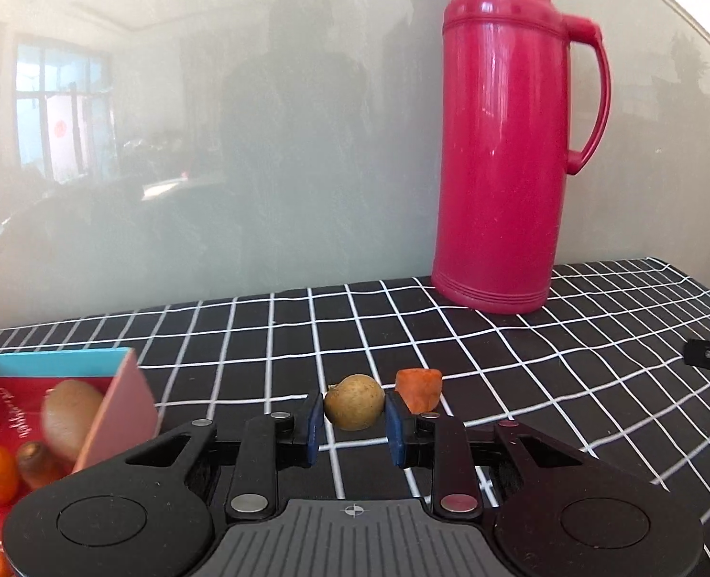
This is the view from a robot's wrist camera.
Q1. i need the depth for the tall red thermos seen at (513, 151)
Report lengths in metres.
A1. 0.28 meters.

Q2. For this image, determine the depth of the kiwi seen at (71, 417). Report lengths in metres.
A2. 0.15 meters.

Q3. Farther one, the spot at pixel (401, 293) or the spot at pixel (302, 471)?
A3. The spot at pixel (401, 293).

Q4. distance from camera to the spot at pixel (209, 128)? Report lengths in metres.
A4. 0.33 meters.

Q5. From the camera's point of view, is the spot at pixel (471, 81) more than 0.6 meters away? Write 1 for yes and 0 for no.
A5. 0

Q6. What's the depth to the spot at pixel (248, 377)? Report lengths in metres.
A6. 0.25 meters.

